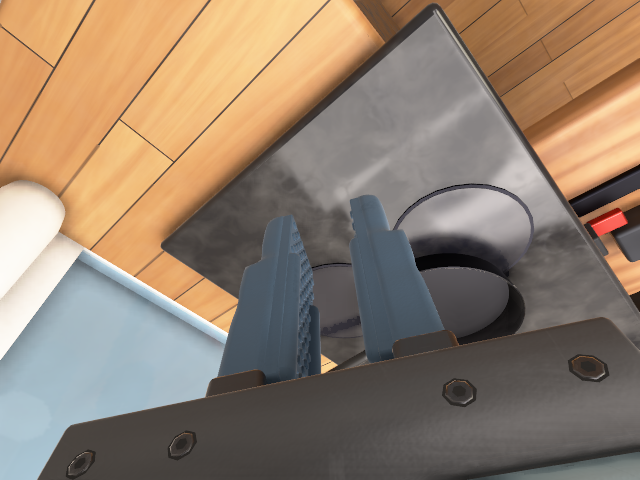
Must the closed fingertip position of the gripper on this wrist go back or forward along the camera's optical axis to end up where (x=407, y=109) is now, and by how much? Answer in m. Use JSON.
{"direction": "forward", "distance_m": 0.329}

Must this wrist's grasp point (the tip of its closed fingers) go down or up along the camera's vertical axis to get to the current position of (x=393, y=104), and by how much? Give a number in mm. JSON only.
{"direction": "up", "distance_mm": 162}

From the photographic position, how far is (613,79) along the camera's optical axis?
616 millimetres

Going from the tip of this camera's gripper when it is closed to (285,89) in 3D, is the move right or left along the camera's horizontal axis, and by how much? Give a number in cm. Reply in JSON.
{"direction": "left", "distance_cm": 4.8}

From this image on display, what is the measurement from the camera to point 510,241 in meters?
0.602

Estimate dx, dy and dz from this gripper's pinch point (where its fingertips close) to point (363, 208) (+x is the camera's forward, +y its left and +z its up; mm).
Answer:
(-19, -11, 10)

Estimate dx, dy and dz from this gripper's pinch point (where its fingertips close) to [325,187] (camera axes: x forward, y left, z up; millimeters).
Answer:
(412, -4, 73)

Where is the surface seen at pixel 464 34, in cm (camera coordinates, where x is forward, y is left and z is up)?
(126.1, -45.6, 64.8)

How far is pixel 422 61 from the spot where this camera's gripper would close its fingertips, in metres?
0.369

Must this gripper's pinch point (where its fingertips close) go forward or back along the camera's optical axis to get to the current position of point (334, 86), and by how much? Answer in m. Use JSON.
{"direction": "forward", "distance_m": 0.346}

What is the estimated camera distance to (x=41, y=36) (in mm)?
484

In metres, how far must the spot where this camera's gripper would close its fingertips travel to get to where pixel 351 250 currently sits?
0.036

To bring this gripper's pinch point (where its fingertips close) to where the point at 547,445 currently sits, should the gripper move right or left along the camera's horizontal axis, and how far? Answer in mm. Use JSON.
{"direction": "right", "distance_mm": 24}

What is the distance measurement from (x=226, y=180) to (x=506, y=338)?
0.578 m

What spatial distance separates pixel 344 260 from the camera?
2.160 ft

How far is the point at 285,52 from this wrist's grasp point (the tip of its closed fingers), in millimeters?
395

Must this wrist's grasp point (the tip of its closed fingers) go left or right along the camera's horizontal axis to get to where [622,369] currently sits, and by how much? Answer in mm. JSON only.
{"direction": "right", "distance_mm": 37}

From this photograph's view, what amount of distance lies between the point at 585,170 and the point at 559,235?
0.578 ft

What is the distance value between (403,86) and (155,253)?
51.2 cm

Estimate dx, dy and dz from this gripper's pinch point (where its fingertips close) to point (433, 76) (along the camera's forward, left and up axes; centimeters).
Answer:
(30.1, -12.5, 18.5)
